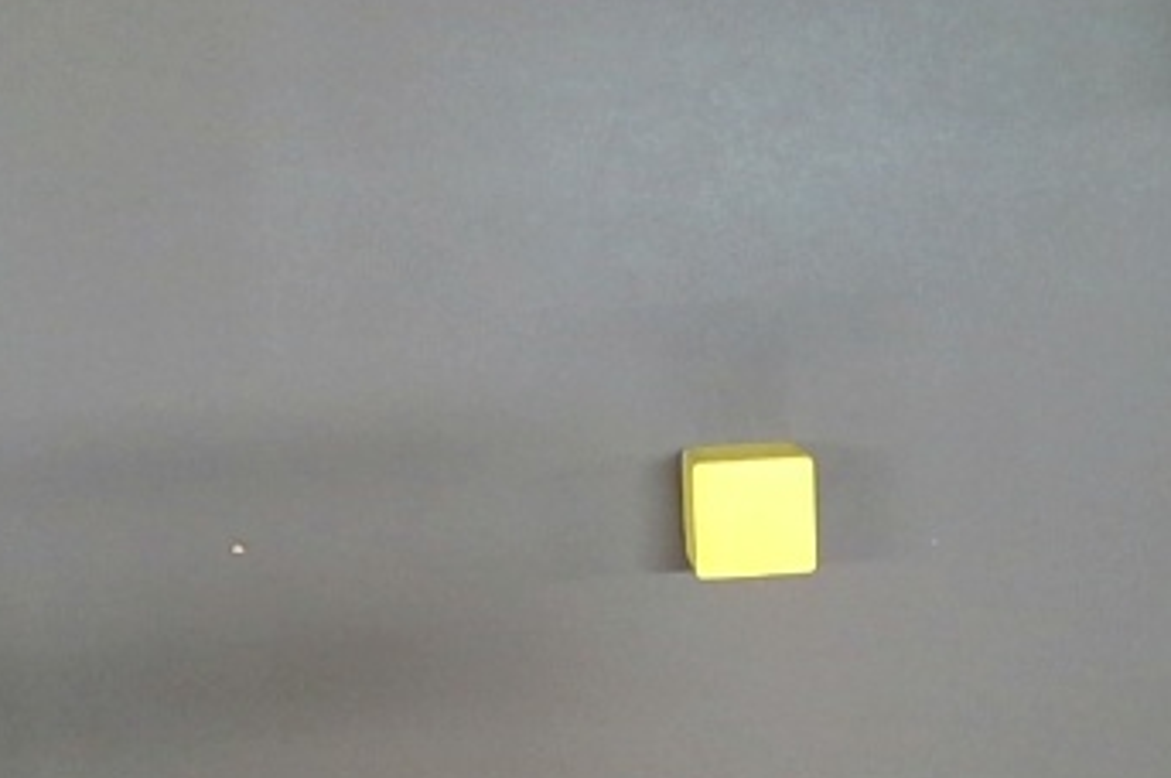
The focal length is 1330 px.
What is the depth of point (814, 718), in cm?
60.1
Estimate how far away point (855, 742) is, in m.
0.602
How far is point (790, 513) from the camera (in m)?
0.538
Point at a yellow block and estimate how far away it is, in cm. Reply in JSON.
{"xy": [749, 513], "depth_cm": 53.9}
